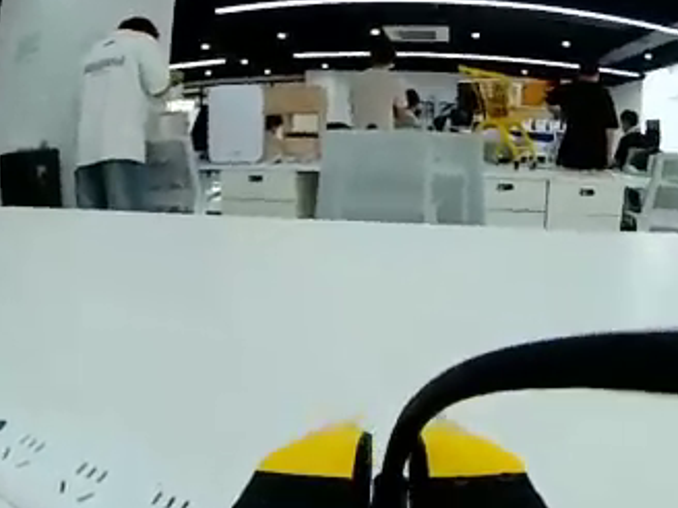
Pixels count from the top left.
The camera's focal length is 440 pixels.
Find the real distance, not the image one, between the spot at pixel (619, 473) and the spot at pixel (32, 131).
3.1 m.
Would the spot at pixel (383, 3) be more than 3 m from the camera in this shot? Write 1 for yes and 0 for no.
1
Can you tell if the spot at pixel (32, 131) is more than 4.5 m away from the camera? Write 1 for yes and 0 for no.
0
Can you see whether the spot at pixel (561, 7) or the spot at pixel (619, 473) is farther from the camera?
The spot at pixel (561, 7).
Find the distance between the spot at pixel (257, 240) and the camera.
0.6 m.
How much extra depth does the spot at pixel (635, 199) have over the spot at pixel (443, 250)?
1.5 m.
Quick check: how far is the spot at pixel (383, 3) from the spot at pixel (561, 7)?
2.1 m.
